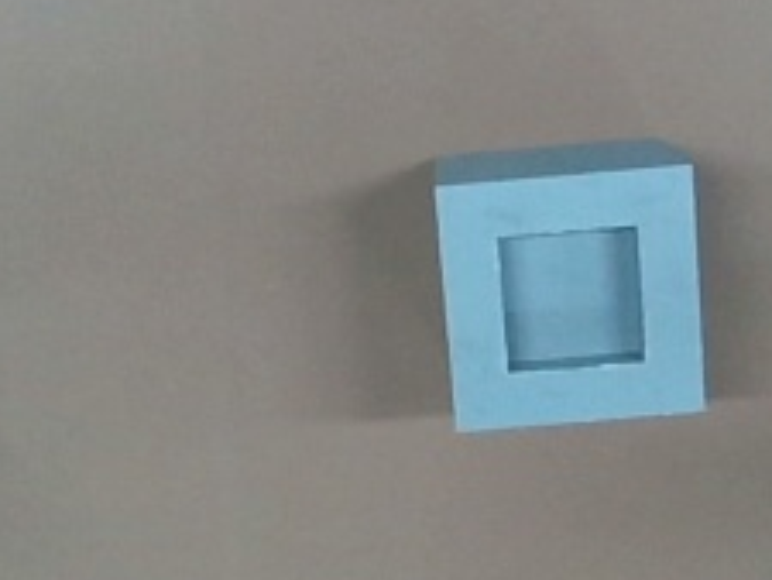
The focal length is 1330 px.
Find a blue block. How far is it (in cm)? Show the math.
Position in the image: (567, 241)
Opposite edges: (443, 295), (696, 273)
Size in the image = √((696 - 443)² + (295 - 273)²) = 254 px
Physical size ≈ 9.0 cm
Distance = focal length · physical size / size in the image = 1330 · 9.0 / 254 = 47.1 cm
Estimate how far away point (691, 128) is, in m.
0.539
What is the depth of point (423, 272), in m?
0.547
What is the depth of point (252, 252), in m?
0.546
